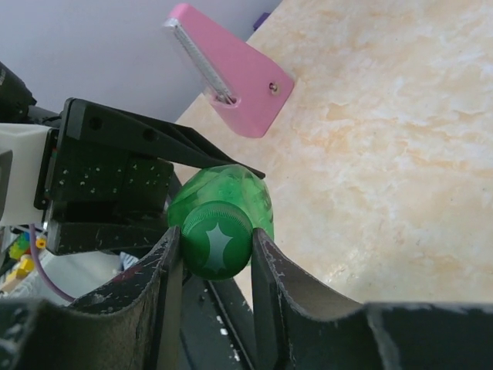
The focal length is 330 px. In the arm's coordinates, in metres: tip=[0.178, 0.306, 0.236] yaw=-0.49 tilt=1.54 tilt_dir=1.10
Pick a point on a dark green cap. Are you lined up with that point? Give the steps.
Dark green cap: pixel (217, 228)
Where the gripper would land if lowered straight down: (377, 337)
Gap right in the image ≈ 0.009 m, ignoring height (the point only appears left of the landing spot because of the viewpoint)
Gap up in the image ≈ -0.006 m, ignoring height (the point only appears above the landing spot because of the viewpoint)
Image right, in the arm's axes = (cos(yaw), sin(yaw)) = (cos(-0.49), sin(-0.49)) = (0.882, -0.471)
Image up, in the arm's axes = (-sin(yaw), cos(yaw)) = (0.471, 0.882)
Move = gap right × image right + gap up × image up = 0.009 × (0.882, -0.471) + (-0.006) × (0.471, 0.882) = (0.005, -0.010) m
Target = tip + move = (0.178, 0.306) + (0.005, -0.010) = (0.183, 0.296) m
Distance to move = √(0.005² + (-0.010)²) = 0.011 m
Lined up (within 0.02 m)? 0.011 < 0.02, so yes
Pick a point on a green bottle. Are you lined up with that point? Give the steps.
Green bottle: pixel (220, 206)
Where the gripper would land if lowered straight down: (377, 337)
Gap right in the image ≈ 0.010 m, ignoring height (the point only appears left of the landing spot because of the viewpoint)
Gap up in the image ≈ 0.005 m
Image right, in the arm's axes = (cos(yaw), sin(yaw)) = (cos(-0.49), sin(-0.49)) = (0.882, -0.471)
Image up, in the arm's axes = (-sin(yaw), cos(yaw)) = (0.471, 0.882)
Move = gap right × image right + gap up × image up = 0.010 × (0.882, -0.471) + 0.005 × (0.471, 0.882) = (0.011, 0.000) m
Target = tip + move = (0.178, 0.306) + (0.011, 0.000) = (0.189, 0.306) m
Distance to move = √(0.011² + 0.000²) = 0.011 m
Lined up (within 0.02 m)? 0.011 < 0.02, so yes
